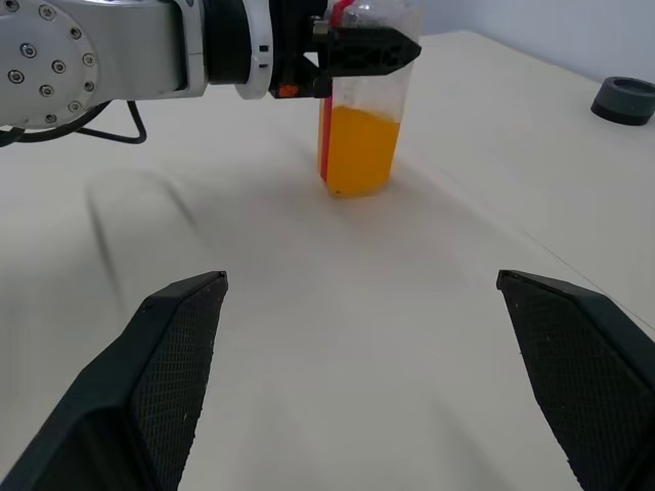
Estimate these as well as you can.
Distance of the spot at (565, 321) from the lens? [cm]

I'd estimate 7.7 cm.

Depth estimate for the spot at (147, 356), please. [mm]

The camera is 63 mm from the spot at (147, 356).

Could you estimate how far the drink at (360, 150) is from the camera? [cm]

It's 31.9 cm away.

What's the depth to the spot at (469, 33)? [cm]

78.9 cm, roughly.

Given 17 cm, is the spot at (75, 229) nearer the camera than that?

no

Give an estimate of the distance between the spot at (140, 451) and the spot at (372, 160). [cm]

Just about 29.5 cm.

